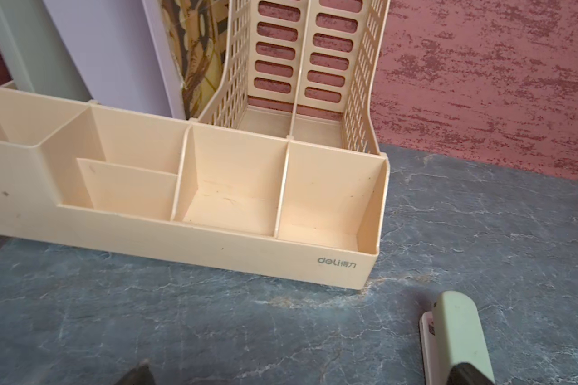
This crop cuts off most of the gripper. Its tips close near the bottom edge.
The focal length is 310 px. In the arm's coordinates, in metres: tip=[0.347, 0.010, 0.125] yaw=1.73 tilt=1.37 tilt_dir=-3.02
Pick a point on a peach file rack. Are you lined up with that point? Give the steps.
Peach file rack: at (227, 200)
Where the gripper would land if lowered straight down: below the picture
Error right in the picture ≈ -0.053 m
Error up in the picture ≈ 0.182 m
Picture right, in the arm's axes = (cos(yaw), sin(yaw)) = (cos(1.73), sin(1.73)) = (-0.159, 0.987)
Picture up, in the arm's axes = (-sin(yaw), cos(yaw)) = (-0.987, -0.159)
Move = error right × picture right + error up × picture up = -0.053 × (-0.159, 0.987) + 0.182 × (-0.987, -0.159) = (-0.171, -0.081) m
New position = tip + move = (0.347, 0.010) + (-0.171, -0.081) = (0.176, -0.071) m
Length of the move = √((-0.171)² + (-0.081)²) = 0.189 m
Lined up (within 0.02 m)? 0.189 ≥ 0.02, so no
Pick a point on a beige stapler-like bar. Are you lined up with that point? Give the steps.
Beige stapler-like bar: at (457, 341)
Where the gripper would land if lowered straight down: below the picture
Error right in the picture ≈ 0.119 m
Error up in the picture ≈ 0.064 m
Picture right, in the arm's axes = (cos(yaw), sin(yaw)) = (cos(1.73), sin(1.73)) = (-0.159, 0.987)
Picture up, in the arm's axes = (-sin(yaw), cos(yaw)) = (-0.987, -0.159)
Move = error right × picture right + error up × picture up = 0.119 × (-0.159, 0.987) + 0.064 × (-0.987, -0.159) = (-0.082, 0.107) m
New position = tip + move = (0.347, 0.010) + (-0.082, 0.107) = (0.265, 0.117) m
Length of the move = √((-0.082)² + 0.107²) = 0.135 m
Lined up (within 0.02 m)? 0.135 ≥ 0.02, so no
